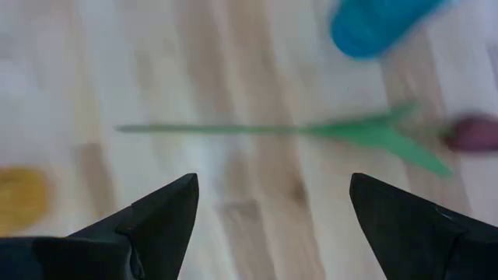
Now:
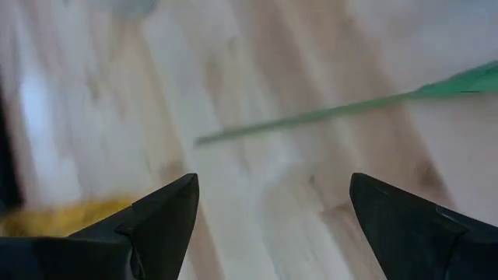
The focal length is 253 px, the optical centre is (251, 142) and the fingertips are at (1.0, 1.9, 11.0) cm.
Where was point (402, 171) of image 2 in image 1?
[282, 185]
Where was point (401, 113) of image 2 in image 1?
[292, 142]
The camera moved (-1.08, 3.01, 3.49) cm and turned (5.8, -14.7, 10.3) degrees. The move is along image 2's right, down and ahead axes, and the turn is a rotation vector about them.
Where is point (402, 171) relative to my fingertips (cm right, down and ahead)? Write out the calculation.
Match in image 1: (282, 185)
Lens distortion: small
Without the rotation = (282, 185) rotated by (-5.8, 14.7, -10.3) degrees = (363, 203)
Parallax in x = 363 - 402 = -39 px
Pixels from centre = 363 - 251 = 112 px
Depth = (focal length * move right - pixels from centre * move ahead) / parallax = (253 * (-1.08) - 112 * 3.49) / (-39) = (-273.24 - 390.88) / (-39) = -664.12 / (-39) = 17.0 cm
Right of the camera: about 10.3 cm
Down from the camera: about 2.0 cm
From the fingertips = (right, down, depth) - fingertips = (10.3, 2.0, 17.0) - (1.0, 1.9, 11.0) = (9.3, 0.1, 6.0) cm
Would the fingertips close on that exact spot? no
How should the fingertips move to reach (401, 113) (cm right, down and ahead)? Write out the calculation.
Match in image 1: (292, 142)
Lens distortion: small
Without the rotation = (292, 142) rotated by (-5.8, 14.7, -10.3) degrees = (365, 155)
Parallax in y = 155 - 113 = 42 px
Pixels from centre = 155 - 142 = 13 px
Depth = (focal length * move down - pixels from centre * move ahead) / parallax = (253 * 3.01 - 13 * 3.49) / 42 = (761.53 - 45.37) / 42 = 716.16 / 42 = 17.1 cm
Right of the camera: about 10.3 cm
Down from the camera: about -1.9 cm
From the fingertips = (right, down, depth) - fingertips = (10.3, -1.9, 17.1) - (1.0, 1.9, 11.0) = (9.3, -3.8, 6.1) cm
Would the fingertips close on that exact spot? no
